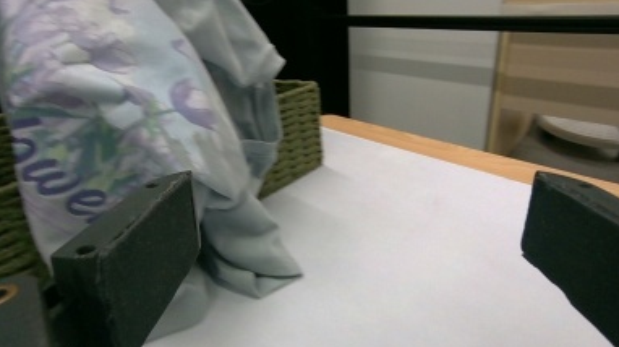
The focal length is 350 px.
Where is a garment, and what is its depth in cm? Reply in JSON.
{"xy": [107, 89], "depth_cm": 20.5}
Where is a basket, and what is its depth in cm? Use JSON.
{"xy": [298, 130], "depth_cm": 45.0}
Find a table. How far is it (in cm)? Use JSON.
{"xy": [438, 211], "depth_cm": 38.5}
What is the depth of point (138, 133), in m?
0.210
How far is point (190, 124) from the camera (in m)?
0.225
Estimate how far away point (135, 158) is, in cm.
21.6
